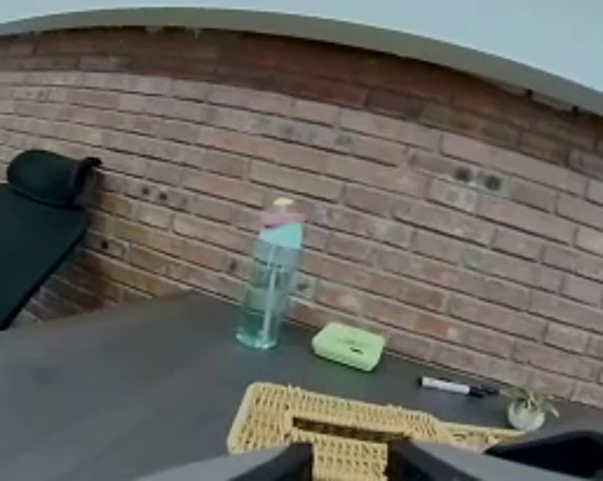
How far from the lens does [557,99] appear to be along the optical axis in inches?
26.76

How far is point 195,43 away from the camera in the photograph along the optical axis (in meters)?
0.958

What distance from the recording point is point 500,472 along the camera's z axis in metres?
0.073

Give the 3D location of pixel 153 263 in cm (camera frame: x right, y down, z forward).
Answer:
(-41.3, 6.1, 97.2)

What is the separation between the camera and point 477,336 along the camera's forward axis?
2.410 feet

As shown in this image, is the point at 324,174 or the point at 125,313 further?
the point at 324,174

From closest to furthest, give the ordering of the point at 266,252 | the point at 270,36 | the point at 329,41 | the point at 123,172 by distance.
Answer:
the point at 266,252, the point at 329,41, the point at 270,36, the point at 123,172

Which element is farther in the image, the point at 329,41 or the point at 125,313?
the point at 329,41

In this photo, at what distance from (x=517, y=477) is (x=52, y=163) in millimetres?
1192

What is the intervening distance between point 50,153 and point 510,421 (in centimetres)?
135.3

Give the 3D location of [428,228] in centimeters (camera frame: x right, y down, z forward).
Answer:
(28.8, -3.0, 77.5)

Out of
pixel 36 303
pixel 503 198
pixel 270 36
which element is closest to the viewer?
pixel 503 198

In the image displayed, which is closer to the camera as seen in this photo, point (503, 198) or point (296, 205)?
point (503, 198)

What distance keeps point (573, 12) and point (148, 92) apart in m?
1.106

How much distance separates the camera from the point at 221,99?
36.52 inches

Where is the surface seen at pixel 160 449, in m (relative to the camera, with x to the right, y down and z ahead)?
(-0.147, 0.205, 0.316)

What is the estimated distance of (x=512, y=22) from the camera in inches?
23.60

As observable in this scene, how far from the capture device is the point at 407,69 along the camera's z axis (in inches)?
31.22

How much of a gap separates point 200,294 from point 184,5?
2.399 ft

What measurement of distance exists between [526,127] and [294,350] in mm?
728

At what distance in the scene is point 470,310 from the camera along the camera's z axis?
742 mm

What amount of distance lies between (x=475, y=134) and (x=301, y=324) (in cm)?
61.8

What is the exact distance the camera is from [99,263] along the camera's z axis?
103.0 centimetres
